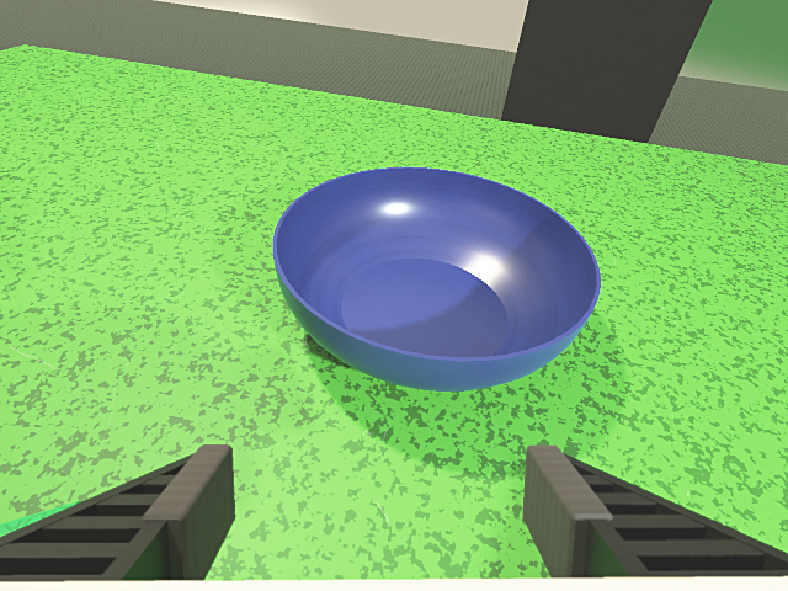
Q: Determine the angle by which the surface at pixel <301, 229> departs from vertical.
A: ~16 degrees
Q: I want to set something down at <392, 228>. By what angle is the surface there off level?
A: ~42 degrees
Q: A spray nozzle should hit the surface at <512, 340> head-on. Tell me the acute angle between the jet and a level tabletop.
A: ~59 degrees
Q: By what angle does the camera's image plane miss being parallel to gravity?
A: ~41 degrees
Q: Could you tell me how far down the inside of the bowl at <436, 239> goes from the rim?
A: ~4.2 centimeters
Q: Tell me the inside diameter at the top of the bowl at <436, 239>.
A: ~13.9 centimeters
